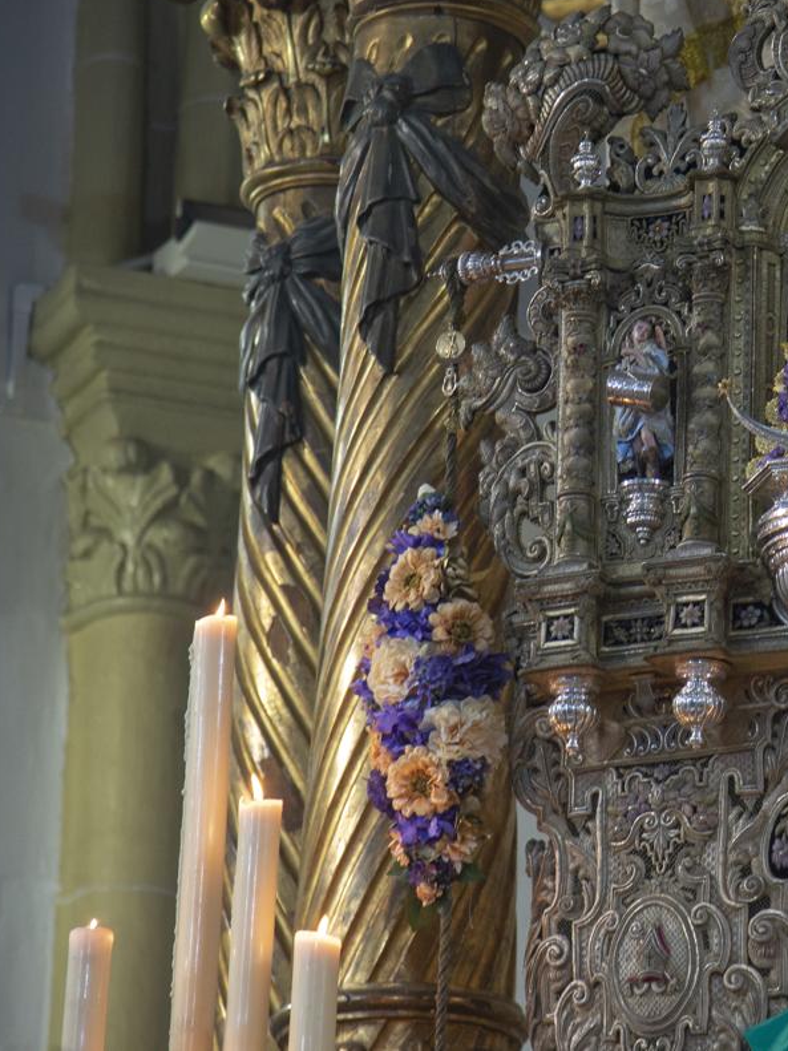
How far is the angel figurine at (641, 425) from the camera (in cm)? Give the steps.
Edge pixels: (644, 315), (643, 478)
Real span ≈ 29.9 cm
Apparent span = √((644 - 643)² + (478 - 315)²) = 163 px
Focal length ≈ 3240 px
Distance from the camera = focal length × real span / apparent span = 3240 × 29.9 / 163 = 594.3 cm
